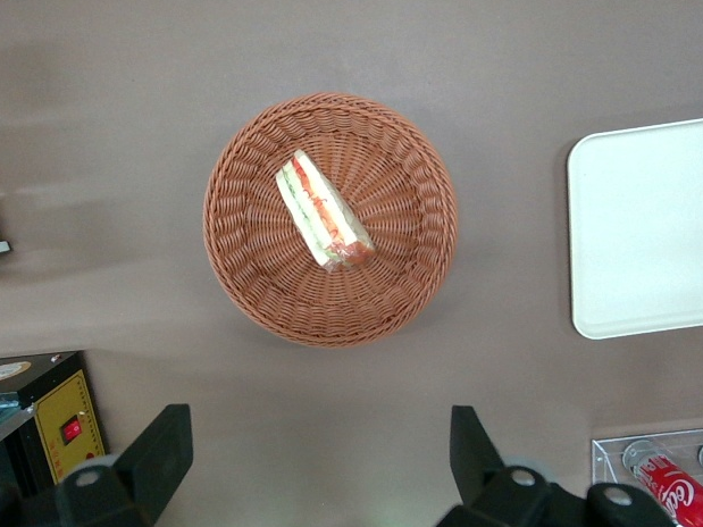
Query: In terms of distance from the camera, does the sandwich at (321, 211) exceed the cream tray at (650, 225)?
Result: no
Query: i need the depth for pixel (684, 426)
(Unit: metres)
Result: The distance between the lens and pixel (684, 426) is 0.611 metres.
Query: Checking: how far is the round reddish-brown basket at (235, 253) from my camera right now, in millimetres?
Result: The distance from the camera to the round reddish-brown basket at (235, 253) is 541 millimetres.
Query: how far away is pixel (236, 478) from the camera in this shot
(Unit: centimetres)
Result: The range from the camera to pixel (236, 478) is 64.3 centimetres.
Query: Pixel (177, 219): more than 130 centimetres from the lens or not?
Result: no
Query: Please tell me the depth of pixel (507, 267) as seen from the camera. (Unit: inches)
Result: The estimated depth of pixel (507, 267) from the camera is 22.4 inches.
